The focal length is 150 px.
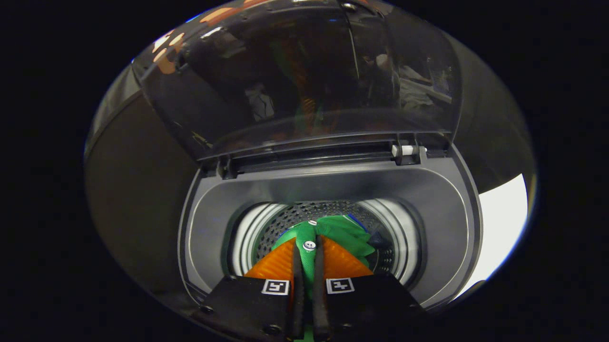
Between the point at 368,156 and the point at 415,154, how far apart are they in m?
0.060

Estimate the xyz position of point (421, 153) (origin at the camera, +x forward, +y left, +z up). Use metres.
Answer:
(0.146, -0.136, 0.028)

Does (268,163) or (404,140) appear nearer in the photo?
(404,140)

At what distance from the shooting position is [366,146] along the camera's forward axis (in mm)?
168

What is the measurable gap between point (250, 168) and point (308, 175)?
0.264 ft

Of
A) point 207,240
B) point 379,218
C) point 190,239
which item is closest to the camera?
point 190,239

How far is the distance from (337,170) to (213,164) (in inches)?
6.95

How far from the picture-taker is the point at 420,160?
143 mm

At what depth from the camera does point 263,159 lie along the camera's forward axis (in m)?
0.192

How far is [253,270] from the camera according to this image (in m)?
0.081

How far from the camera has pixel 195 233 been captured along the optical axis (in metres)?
0.145

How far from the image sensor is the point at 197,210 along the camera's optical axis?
160mm

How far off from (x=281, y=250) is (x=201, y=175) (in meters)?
0.184

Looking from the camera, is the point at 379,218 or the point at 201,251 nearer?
the point at 201,251

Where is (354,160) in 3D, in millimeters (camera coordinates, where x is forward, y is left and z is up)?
(168, -52, 17)

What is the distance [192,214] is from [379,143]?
26.4cm

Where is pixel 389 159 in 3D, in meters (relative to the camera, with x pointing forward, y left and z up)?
(0.159, -0.093, 0.019)

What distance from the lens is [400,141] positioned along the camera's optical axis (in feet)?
0.506

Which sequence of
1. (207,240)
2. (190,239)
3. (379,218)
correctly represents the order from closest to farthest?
(190,239)
(207,240)
(379,218)

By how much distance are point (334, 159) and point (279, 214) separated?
0.139m

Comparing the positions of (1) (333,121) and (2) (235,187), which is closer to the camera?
(1) (333,121)

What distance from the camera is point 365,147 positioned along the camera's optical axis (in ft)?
0.555

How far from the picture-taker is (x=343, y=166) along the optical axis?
165 millimetres
